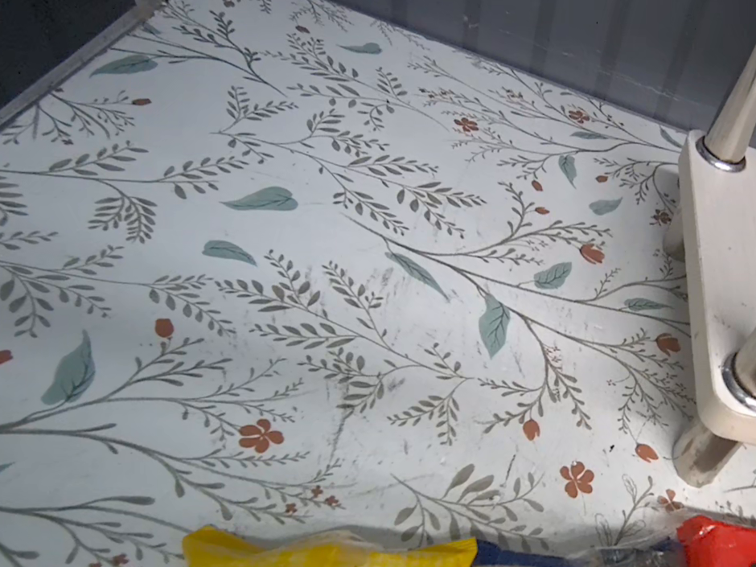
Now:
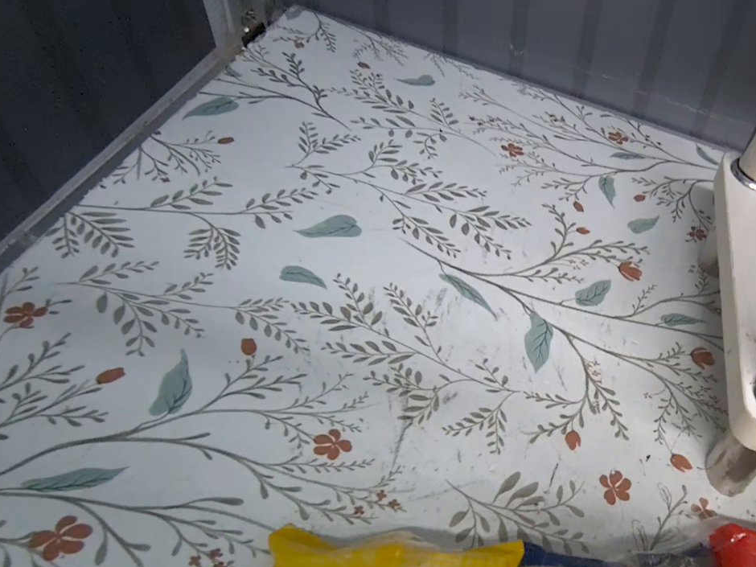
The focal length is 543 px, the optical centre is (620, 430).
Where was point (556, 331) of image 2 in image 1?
[513, 315]
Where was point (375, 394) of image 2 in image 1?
[311, 381]
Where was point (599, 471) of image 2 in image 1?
[560, 462]
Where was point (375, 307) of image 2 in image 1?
[312, 287]
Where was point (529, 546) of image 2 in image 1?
[483, 544]
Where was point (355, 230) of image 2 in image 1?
[291, 203]
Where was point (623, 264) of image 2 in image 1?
[585, 246]
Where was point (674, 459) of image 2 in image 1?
[639, 449]
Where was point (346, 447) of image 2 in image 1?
[277, 439]
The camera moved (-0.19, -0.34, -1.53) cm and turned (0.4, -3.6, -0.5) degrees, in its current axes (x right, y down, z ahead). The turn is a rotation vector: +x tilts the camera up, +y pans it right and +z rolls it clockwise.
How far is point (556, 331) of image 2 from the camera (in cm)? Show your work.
In image 1: (513, 315)
Lens distortion: small, but non-square pixels can throw off triangulation
Depth ≈ 30.7 cm
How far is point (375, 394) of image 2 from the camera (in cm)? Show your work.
In image 1: (311, 381)
Lens distortion: small
Corrected for the turn = (311, 381) rotated by (-0.4, 3.6, 0.5) degrees = (355, 384)
Shift in x = 355 − 375 = -20 px
Pixels from centre = 355 − 620 = -265 px
Depth = (focal length × move right − pixels from centre × move ahead) / shift = (543 × (-0.19) − (-265) × (-1.53)) / (-20) = (-103.17 − 405.45) / (-20) = -508.62 / (-20) = 25.4 cm
